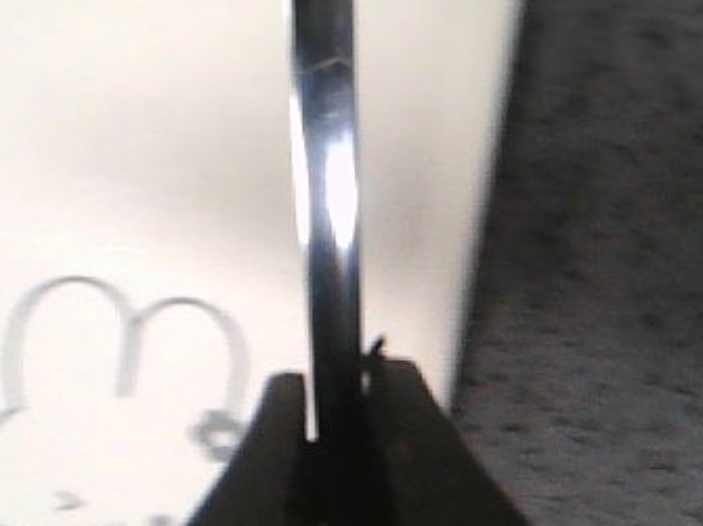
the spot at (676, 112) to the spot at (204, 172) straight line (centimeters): 9.2
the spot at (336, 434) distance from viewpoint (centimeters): 10.5
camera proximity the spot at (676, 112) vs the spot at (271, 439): spot at (271, 439)
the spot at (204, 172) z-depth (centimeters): 20.3
